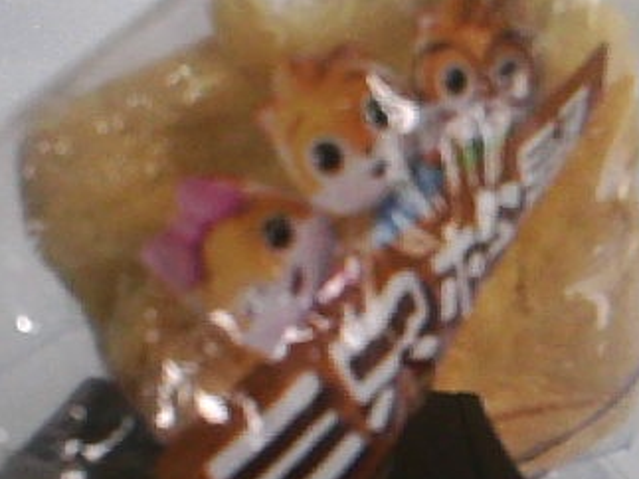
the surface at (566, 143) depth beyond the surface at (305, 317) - 4 cm.
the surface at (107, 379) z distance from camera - 10 cm.
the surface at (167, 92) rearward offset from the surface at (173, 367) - 2 cm.
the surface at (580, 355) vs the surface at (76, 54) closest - The surface at (580, 355).
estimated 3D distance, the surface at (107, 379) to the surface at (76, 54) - 26 cm.
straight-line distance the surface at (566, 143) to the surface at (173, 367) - 7 cm.
